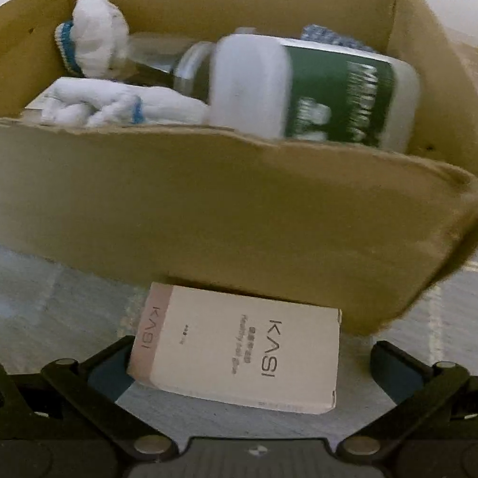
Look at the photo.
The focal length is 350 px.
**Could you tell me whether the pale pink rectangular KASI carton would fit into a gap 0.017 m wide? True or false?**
false

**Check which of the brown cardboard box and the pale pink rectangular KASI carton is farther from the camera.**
pale pink rectangular KASI carton

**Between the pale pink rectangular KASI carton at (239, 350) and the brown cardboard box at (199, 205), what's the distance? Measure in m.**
0.052

